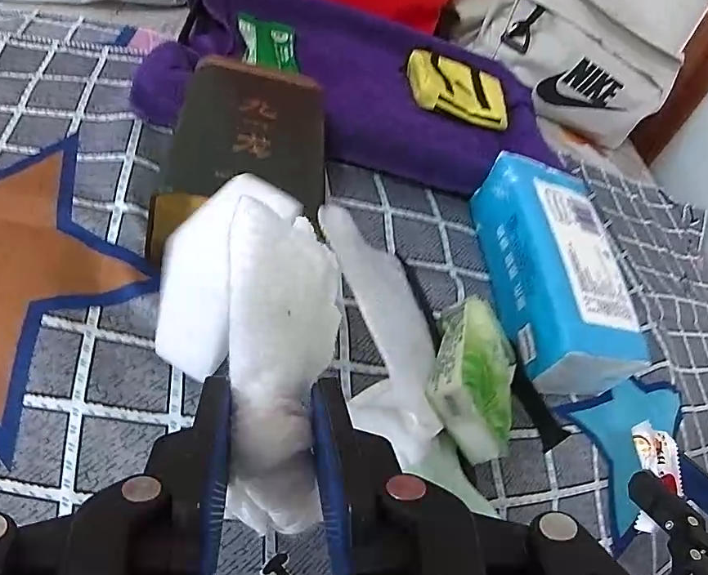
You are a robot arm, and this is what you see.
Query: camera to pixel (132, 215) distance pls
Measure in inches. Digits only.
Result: 10.0
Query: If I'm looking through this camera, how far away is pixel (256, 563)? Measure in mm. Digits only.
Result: 185
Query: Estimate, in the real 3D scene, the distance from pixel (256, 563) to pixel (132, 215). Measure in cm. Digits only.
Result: 19.0
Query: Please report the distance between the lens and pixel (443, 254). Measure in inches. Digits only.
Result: 13.4
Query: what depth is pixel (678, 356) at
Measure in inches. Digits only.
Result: 16.0
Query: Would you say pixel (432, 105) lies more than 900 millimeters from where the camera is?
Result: no
